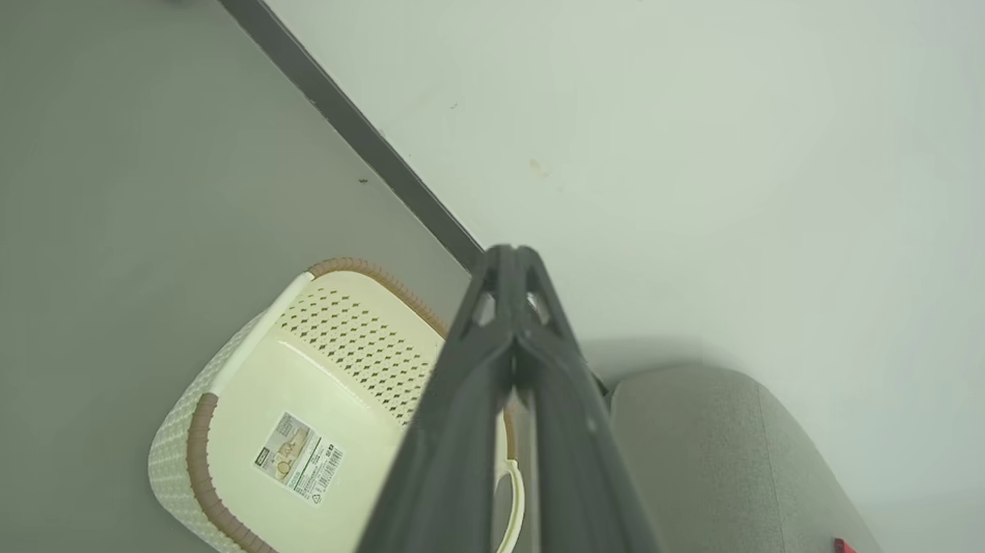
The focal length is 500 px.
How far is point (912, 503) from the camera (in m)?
0.83
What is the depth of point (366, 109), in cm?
64.8
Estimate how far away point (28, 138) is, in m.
0.42
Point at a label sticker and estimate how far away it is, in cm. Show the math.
Position in the image: (298, 459)
Edges: (269, 438), (333, 480)
Span in pixels = sqrt((333 - 269)^2 + (480 - 438)^2) = 77 px
Physical span: about 8.0 cm
Distance = focal length * physical span / span in pixels = 500 * 8.0 / 77 = 51.9 cm
